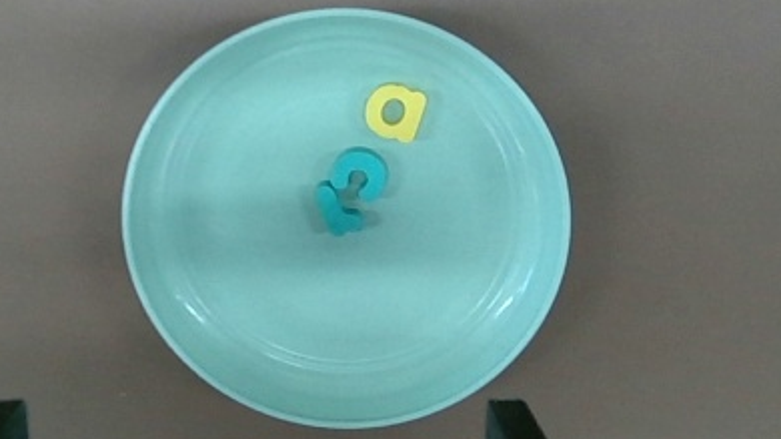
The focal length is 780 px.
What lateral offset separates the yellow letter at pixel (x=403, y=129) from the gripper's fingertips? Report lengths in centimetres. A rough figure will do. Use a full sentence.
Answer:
The horizontal offset in the image from the tool tip to the yellow letter at pixel (x=403, y=129) is 5 cm right.
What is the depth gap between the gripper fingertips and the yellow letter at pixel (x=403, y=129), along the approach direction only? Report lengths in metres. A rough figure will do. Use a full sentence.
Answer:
Along where the gripper points, the separation between its tips and the yellow letter at pixel (x=403, y=129) is 0.19 m.
